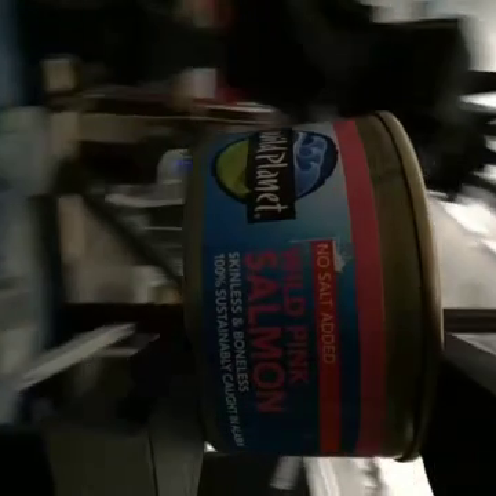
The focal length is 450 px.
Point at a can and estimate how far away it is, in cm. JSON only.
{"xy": [312, 295], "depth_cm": 7.6}
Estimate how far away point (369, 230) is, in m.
0.08
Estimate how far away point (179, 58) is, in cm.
47.2
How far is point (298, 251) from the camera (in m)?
0.08
